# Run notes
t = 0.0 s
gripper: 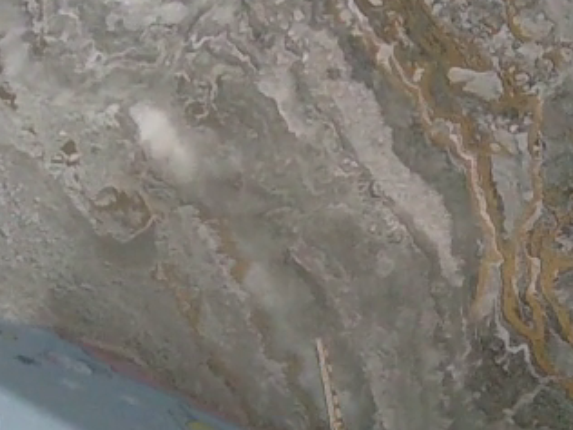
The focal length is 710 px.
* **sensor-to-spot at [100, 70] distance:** 24.0 cm
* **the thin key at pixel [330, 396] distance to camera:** 19.2 cm
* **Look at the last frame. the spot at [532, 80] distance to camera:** 19.3 cm
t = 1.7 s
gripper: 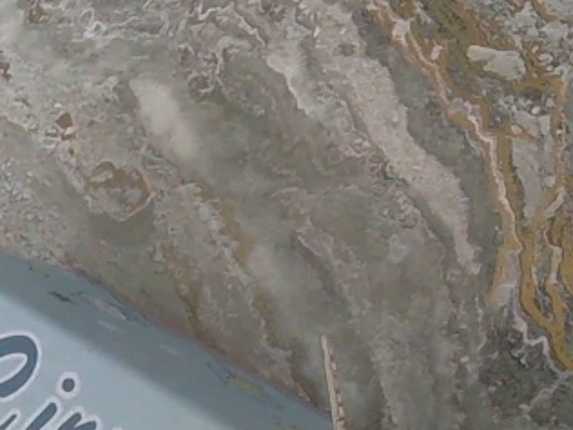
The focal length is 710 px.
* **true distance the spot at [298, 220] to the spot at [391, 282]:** 3.1 cm
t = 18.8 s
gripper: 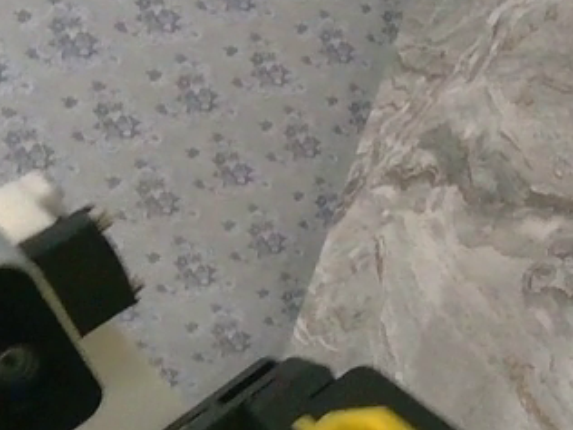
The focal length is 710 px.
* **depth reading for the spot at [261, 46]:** 76.9 cm
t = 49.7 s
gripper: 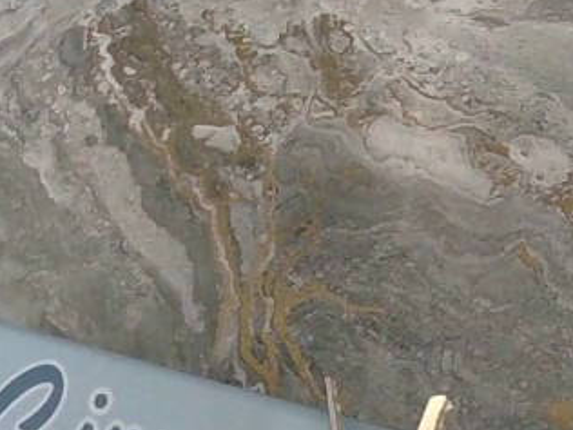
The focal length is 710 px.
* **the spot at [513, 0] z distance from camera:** 20.1 cm
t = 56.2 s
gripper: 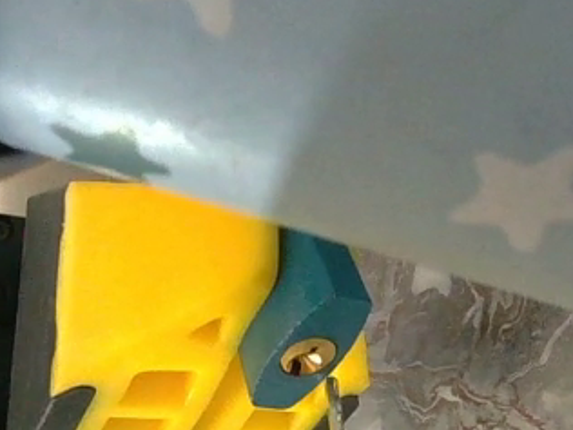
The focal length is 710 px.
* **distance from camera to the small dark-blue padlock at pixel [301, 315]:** 9.0 cm
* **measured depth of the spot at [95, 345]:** 9.4 cm
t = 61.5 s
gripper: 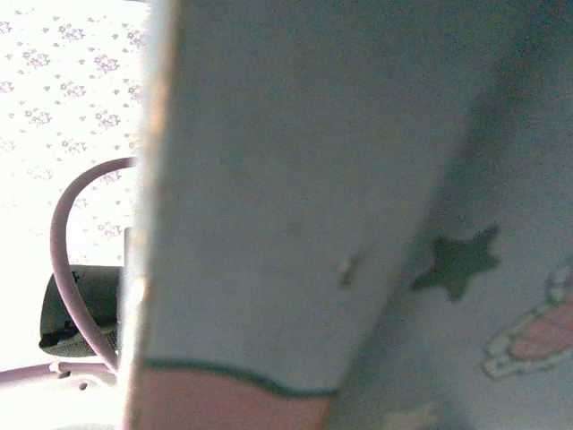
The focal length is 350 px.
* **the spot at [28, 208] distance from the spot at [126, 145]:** 22.7 cm
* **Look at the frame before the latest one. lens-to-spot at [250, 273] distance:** 9.3 cm
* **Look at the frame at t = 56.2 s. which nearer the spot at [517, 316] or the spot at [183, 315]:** The spot at [183, 315]
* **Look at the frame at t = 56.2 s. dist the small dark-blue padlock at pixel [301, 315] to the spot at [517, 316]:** 8.7 cm
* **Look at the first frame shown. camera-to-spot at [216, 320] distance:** 20.8 cm
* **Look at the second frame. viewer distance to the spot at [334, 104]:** 20.0 cm
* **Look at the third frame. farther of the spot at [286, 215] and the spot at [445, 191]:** The spot at [286, 215]
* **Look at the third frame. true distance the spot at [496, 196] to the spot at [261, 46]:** 35.4 cm
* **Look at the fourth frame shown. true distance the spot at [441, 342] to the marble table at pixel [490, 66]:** 7.9 cm
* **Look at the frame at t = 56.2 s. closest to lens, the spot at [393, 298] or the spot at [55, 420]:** The spot at [55, 420]
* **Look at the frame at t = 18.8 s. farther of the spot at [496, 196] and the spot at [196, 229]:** The spot at [196, 229]
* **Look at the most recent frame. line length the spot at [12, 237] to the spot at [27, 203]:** 7.3 cm
